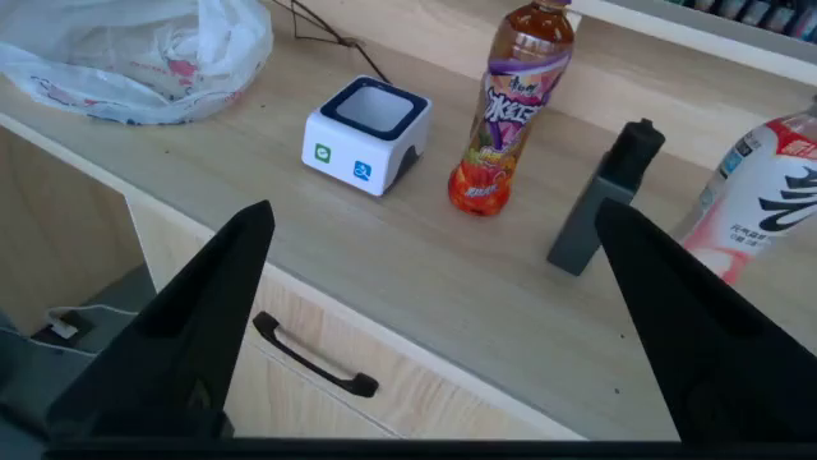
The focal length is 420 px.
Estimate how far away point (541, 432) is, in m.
0.30
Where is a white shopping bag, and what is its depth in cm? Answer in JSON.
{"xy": [141, 58], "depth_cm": 55.0}
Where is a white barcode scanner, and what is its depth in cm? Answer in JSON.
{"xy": [367, 134], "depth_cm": 39.9}
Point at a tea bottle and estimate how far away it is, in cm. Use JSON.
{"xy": [508, 115], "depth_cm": 35.5}
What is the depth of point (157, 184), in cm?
38.9
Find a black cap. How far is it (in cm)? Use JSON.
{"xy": [632, 153], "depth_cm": 32.3}
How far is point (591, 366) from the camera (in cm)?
32.6
